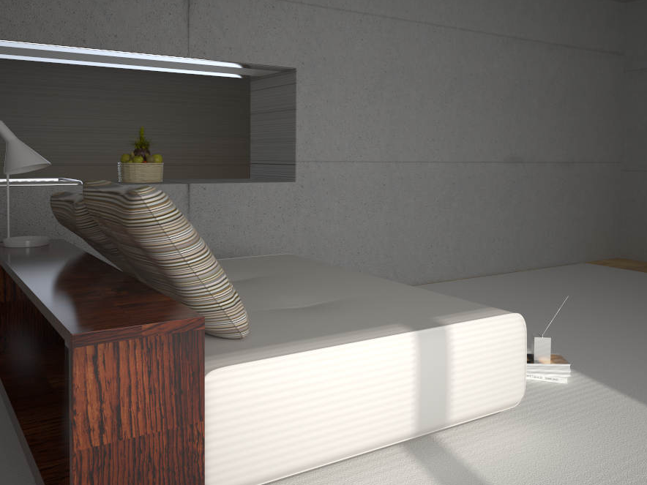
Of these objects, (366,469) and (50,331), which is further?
(50,331)

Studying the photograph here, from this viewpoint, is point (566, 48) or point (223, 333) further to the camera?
point (566, 48)

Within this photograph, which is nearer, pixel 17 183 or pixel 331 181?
pixel 17 183

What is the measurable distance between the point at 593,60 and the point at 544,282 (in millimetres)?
2898

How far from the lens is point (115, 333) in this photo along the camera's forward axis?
1950 millimetres

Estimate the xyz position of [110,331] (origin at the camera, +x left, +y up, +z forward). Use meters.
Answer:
(0.62, -0.26, 1.94)

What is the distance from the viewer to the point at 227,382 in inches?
87.0

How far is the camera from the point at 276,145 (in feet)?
18.6

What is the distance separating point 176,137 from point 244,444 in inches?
288

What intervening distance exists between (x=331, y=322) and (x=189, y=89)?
22.9 ft

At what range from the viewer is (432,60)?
6070 mm

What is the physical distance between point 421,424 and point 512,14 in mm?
5243

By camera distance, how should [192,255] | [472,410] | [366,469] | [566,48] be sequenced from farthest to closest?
1. [566,48]
2. [472,410]
3. [366,469]
4. [192,255]

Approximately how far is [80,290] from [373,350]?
3.72ft

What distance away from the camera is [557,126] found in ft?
23.5

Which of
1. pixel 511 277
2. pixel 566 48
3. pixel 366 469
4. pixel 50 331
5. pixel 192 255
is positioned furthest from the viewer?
pixel 566 48

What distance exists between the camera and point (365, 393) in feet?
8.26

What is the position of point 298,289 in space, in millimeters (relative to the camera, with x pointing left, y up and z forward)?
(134, -247, 3485)

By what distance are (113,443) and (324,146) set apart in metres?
3.87

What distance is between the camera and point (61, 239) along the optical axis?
12.9 ft

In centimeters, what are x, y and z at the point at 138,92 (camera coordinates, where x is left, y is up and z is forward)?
(250, 202, 866)

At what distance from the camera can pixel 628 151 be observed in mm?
7772

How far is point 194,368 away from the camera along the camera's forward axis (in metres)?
2.10
